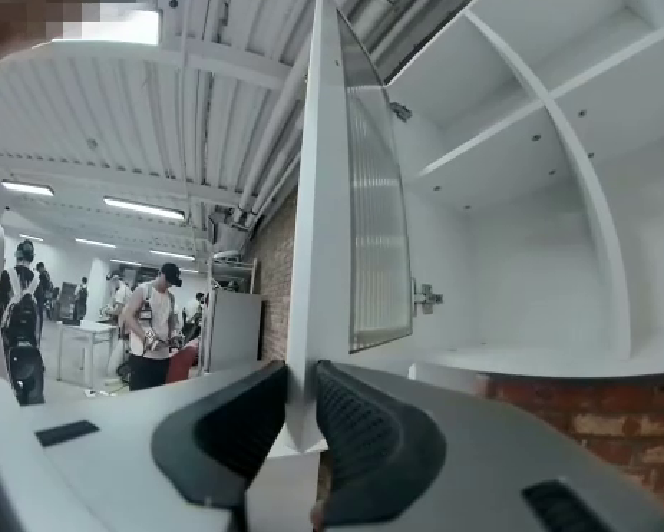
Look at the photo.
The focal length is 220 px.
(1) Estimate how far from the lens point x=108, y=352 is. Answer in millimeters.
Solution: 2209 mm
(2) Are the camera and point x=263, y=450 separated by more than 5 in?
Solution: no
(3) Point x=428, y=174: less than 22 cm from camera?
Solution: no
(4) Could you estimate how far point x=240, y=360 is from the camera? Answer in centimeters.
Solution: 198.4 cm
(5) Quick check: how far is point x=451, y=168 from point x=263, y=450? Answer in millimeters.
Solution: 429 mm
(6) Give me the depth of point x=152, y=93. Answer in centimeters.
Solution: 108.8 cm
